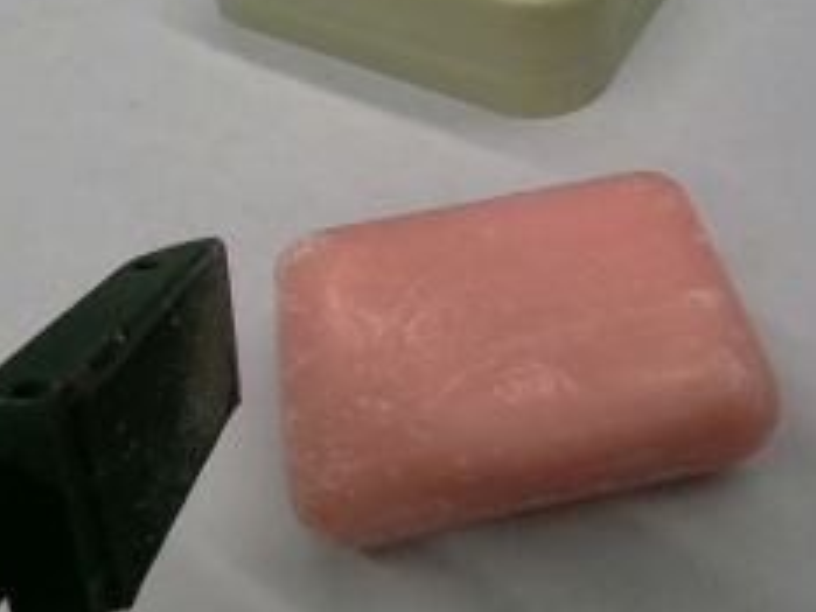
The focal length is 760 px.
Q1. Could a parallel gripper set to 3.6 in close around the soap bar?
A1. yes

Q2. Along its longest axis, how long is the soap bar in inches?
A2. 2.9 in

